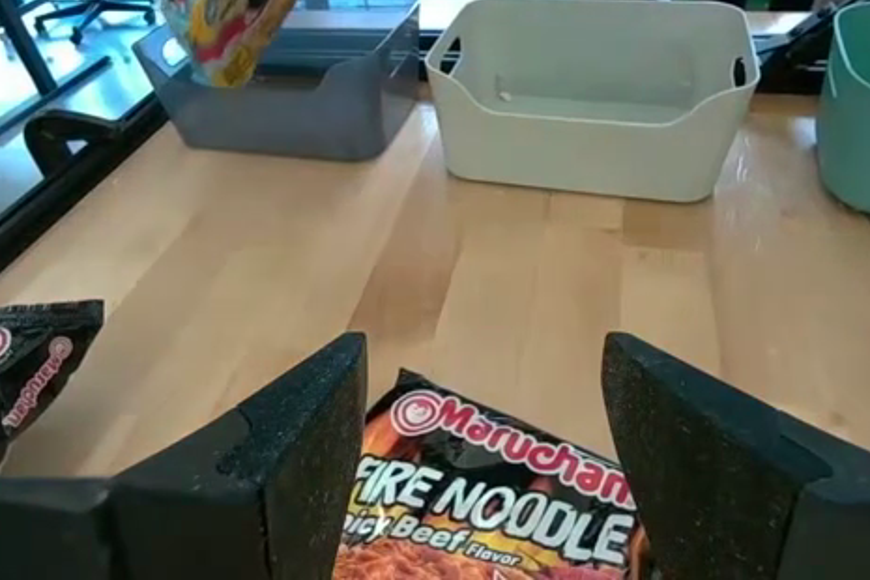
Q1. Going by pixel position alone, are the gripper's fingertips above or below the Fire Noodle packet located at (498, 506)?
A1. above

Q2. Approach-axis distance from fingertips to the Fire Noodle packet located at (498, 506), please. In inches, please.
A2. 3.1 in

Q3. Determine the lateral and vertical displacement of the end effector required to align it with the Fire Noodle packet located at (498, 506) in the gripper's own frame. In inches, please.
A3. 0.6 in to the right, 4.2 in down

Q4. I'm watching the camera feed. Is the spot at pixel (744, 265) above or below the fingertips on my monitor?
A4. above

